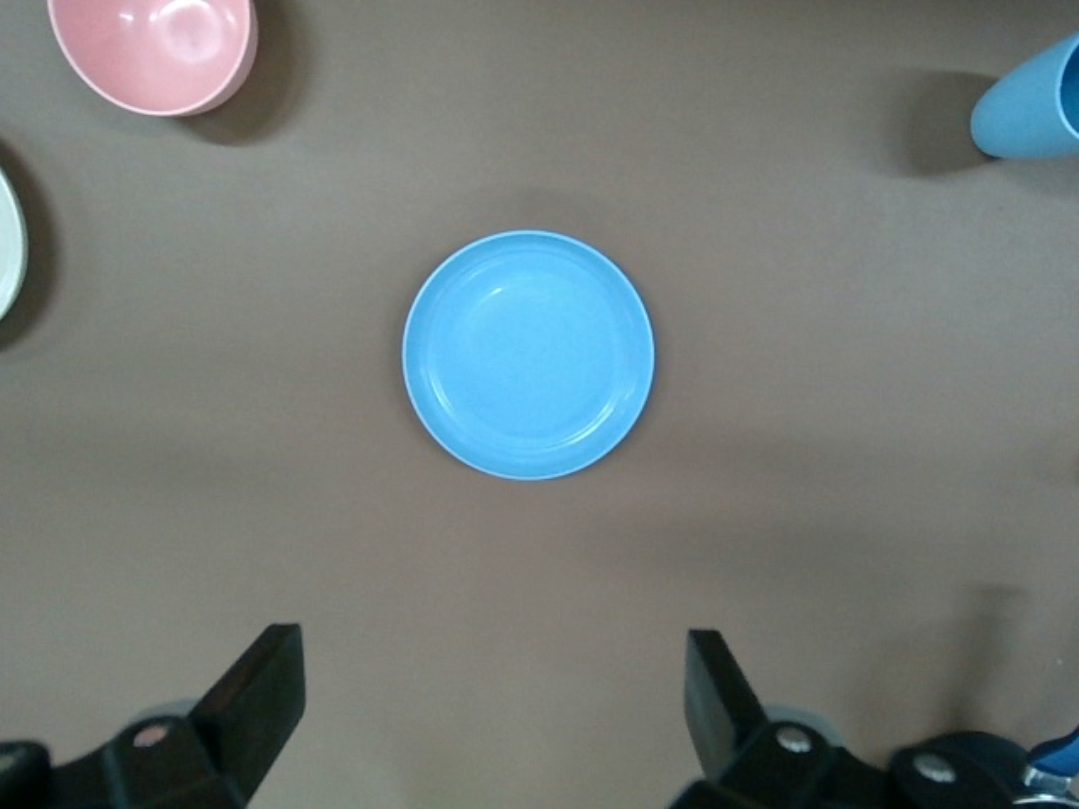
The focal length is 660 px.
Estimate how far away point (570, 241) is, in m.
0.500
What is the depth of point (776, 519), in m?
0.561
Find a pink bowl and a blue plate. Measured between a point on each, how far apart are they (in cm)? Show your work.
Pink bowl: at (159, 58), depth ≈ 48.0 cm
Blue plate: at (530, 349), depth ≈ 53.2 cm
Difference in the image plane ≈ 34.7 cm
Depth difference = 53.2 - 48.0 = 5.2 cm
Total distance = sqrt(difference in the image plane^2 + depth difference^2) = sqrt(34.7^2 + 5.2^2) = 35.1 cm
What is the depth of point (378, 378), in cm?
54.1
